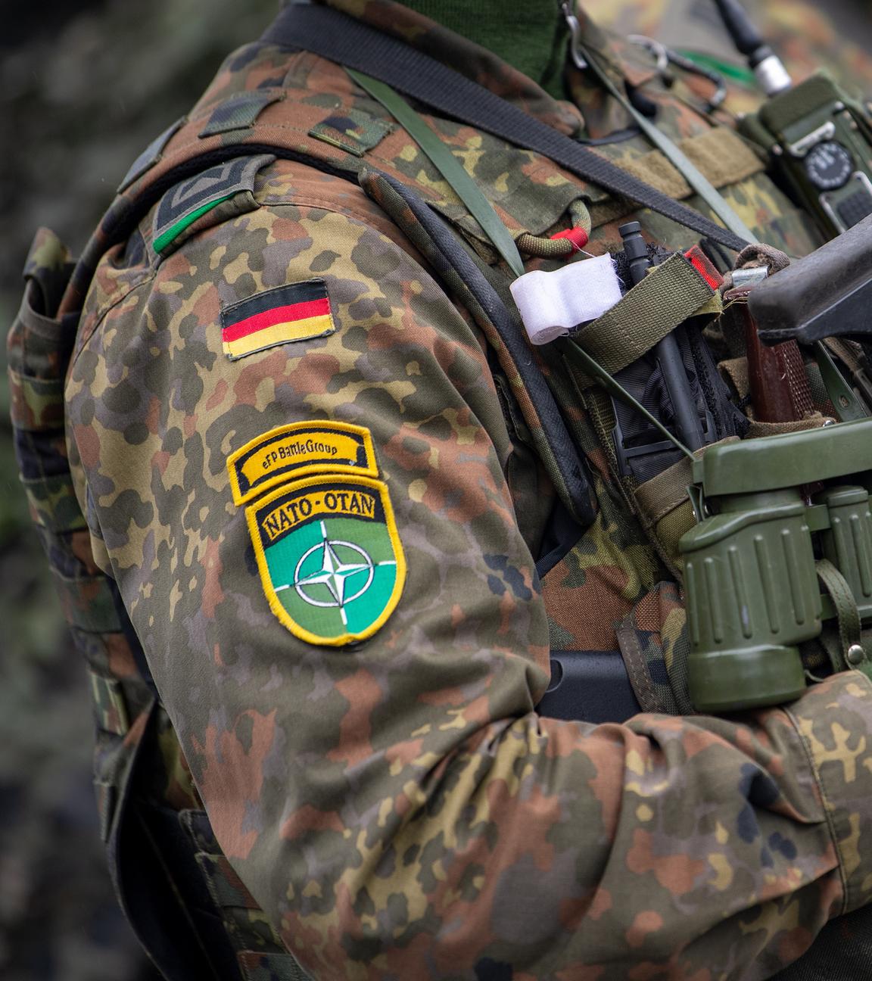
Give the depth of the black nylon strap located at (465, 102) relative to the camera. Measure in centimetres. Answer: 84.5 centimetres
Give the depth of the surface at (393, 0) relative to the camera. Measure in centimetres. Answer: 84.2 centimetres
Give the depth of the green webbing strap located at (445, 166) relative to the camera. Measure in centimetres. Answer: 80.4 centimetres
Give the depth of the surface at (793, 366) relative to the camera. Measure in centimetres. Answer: 78.7 centimetres
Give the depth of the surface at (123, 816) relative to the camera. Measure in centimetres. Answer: 86.2 centimetres
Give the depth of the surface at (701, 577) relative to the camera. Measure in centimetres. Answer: 71.5 centimetres
